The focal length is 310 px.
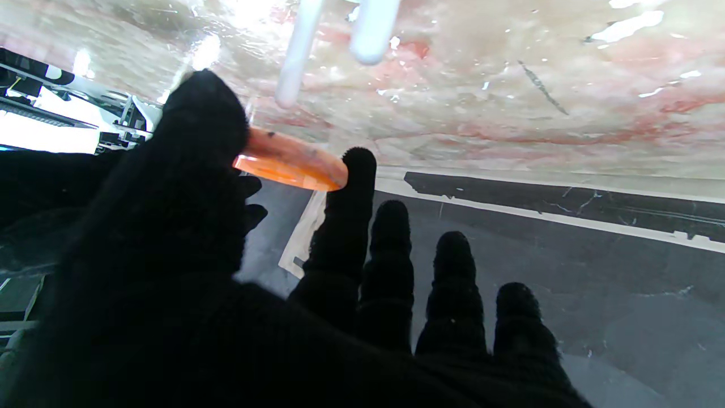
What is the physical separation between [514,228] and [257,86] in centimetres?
43.7

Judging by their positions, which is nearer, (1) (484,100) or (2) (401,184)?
(1) (484,100)

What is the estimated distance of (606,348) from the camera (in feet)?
1.24

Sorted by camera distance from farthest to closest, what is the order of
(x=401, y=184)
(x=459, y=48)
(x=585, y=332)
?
(x=401, y=184) → (x=585, y=332) → (x=459, y=48)

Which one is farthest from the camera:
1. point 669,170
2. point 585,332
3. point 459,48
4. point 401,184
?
point 401,184

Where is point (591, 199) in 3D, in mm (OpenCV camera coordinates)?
(321, 0, 437)

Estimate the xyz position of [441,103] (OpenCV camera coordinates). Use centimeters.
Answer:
(6.9, -8.6, 27.9)

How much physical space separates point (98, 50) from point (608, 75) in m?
0.54

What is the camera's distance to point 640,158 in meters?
0.29

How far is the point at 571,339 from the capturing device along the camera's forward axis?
40.5 centimetres

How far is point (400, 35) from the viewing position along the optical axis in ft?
0.66

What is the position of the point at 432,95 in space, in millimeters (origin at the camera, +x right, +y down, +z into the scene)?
(58, -89, 266)

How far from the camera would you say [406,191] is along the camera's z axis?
0.67 metres

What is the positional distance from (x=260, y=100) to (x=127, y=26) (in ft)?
0.47

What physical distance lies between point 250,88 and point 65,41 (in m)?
0.26

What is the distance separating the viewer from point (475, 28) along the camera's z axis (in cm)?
18.0

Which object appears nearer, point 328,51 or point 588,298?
point 328,51

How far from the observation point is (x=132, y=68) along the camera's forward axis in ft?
1.36

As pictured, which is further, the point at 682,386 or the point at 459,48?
the point at 682,386

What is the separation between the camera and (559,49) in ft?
0.59

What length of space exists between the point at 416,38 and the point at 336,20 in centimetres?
5.4

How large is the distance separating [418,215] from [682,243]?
0.40 m

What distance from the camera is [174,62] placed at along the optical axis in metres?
0.35
